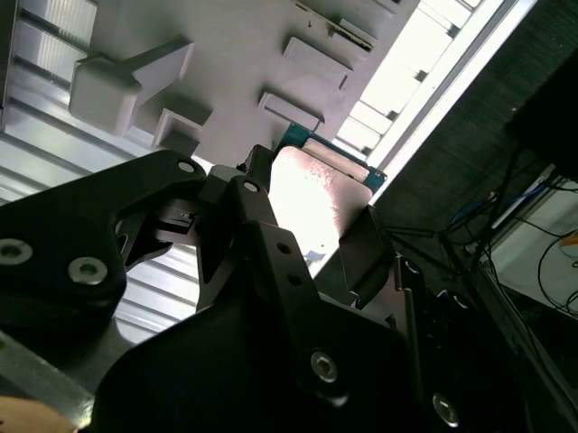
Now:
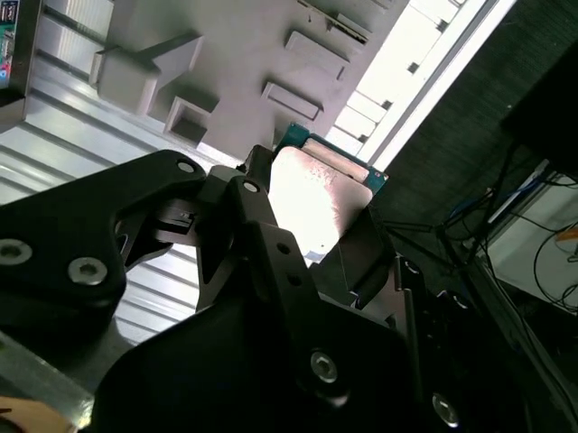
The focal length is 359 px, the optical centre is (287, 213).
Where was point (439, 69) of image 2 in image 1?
[449, 78]
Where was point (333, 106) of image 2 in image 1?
[335, 118]
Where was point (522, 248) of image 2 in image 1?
[526, 253]
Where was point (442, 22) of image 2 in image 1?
[454, 27]
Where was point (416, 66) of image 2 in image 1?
[425, 74]
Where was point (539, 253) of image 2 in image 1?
[543, 259]
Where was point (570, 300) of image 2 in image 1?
[574, 306]
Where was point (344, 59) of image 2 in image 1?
[347, 68]
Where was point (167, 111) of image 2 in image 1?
[155, 124]
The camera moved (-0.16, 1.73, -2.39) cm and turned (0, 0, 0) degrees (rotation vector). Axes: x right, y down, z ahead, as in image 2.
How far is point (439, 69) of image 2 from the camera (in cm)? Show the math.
Match in image 1: (449, 78)
Lens distortion: small
With the camera's turn undone = (449, 78) rotated by (0, 0, 0) degrees = (449, 78)
Disparity in x = 449 - 439 = 10 px
Pixels from centre = 449 - 287 = 162 px
Depth = (focal length * move right - pixels from centre * move ahead) / disparity = (359 * (-0.16) - 162 * (-2.39)) / 10 = (-57.44 - (-387.18)) / 10 = 329.74 / 10 = 33.0 cm
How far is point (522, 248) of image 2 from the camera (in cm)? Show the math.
Match in image 1: (526, 253)
Lens distortion: small
With the camera's turn undone = (526, 253) rotated by (0, 0, 0) degrees = (526, 253)
Disparity in y = 253 - 248 = 5 px, too small to triangulate
Depth by eye ~ 129.5 cm
